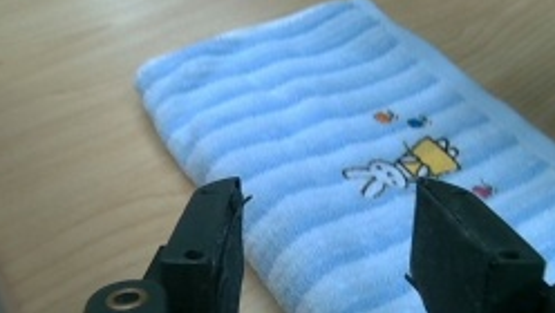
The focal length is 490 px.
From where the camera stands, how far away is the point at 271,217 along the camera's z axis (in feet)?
0.620

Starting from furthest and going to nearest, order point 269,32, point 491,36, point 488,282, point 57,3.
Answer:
point 57,3
point 491,36
point 269,32
point 488,282

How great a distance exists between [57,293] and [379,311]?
0.124m

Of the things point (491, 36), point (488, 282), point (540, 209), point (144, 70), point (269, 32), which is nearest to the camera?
point (488, 282)

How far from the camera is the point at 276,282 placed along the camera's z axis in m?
0.176

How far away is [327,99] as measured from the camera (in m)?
0.250

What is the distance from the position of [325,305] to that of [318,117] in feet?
0.338

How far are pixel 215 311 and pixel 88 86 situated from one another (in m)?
0.241

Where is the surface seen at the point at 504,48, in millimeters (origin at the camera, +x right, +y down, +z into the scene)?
(145, -69, 315)

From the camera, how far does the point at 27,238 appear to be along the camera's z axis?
0.676 ft

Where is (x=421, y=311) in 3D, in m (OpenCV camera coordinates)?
(0.050, 0.053, 0.163)

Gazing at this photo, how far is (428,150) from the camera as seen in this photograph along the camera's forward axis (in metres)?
0.230

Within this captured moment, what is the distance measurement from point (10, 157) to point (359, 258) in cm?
17.9

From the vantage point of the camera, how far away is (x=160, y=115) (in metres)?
0.244

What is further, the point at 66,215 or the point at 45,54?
the point at 45,54

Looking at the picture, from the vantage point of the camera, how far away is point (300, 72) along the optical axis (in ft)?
0.877

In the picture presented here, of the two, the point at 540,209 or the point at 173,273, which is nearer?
the point at 173,273

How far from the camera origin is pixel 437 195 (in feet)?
0.294

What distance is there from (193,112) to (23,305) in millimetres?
112

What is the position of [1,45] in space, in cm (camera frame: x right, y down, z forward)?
(-17.5, -7.0, 31.1)

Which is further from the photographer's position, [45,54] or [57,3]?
[57,3]

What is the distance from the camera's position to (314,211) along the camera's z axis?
7.54 inches

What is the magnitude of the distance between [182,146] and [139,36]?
0.405 ft
